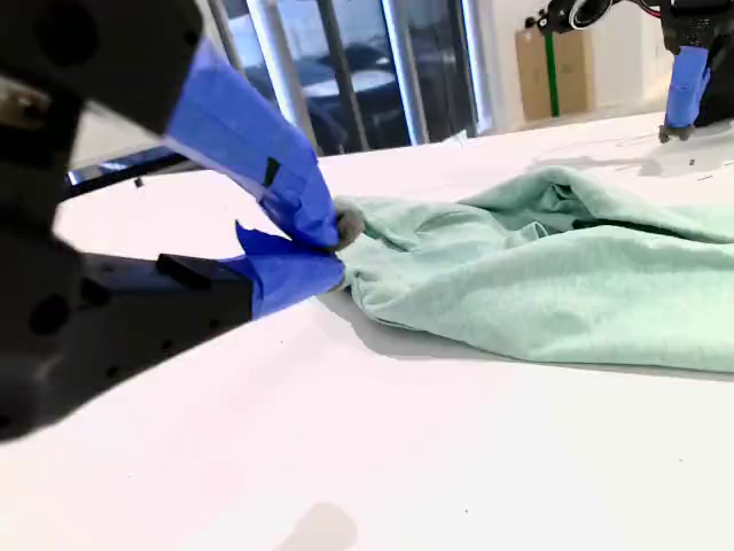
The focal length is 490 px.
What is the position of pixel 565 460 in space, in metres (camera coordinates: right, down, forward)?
(0.048, 0.059, 0.138)

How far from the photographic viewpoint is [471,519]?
4.95 inches

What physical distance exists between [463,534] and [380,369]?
0.284ft

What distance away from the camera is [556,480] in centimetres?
13.2

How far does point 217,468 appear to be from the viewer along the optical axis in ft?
0.54

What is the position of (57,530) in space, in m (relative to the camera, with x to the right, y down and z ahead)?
(-0.100, 0.088, 0.152)

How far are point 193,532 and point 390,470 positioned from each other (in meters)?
0.06

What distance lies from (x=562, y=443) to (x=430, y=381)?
55mm

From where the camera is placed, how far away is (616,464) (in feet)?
0.44

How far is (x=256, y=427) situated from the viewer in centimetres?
18.1

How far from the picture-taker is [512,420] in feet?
0.51

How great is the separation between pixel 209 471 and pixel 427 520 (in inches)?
3.05

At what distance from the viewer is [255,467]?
161mm

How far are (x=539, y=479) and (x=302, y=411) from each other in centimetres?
9.0

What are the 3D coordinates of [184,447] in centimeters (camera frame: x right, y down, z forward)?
(-7.4, 7.1, 17.9)

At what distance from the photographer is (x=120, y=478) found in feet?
0.56

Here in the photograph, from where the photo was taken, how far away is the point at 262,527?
0.450ft

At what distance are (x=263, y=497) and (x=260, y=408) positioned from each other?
0.163 ft

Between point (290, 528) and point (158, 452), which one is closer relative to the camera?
point (290, 528)
